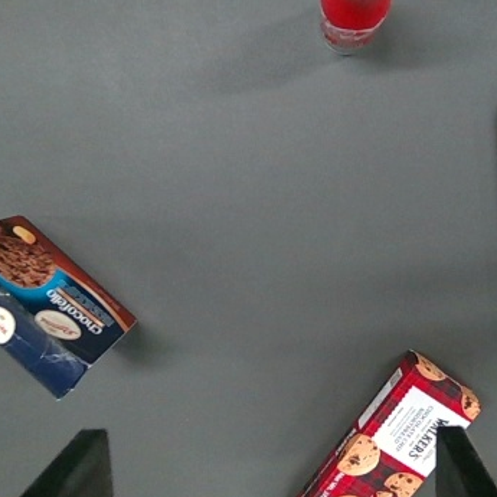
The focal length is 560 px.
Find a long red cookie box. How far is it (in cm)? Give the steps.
Position in the image: (382, 467)
Edge pixels: (342, 440), (413, 495)
Size in pixels = √((413 − 342)² + (495 − 440)²) = 90 px
True size ≈ 8.6 cm
Depth = focal length × true size / size in pixels = 560 × 8.6 / 90 = 53.5 cm
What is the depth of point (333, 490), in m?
0.551
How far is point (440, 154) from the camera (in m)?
0.520
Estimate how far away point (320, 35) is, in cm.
49.9
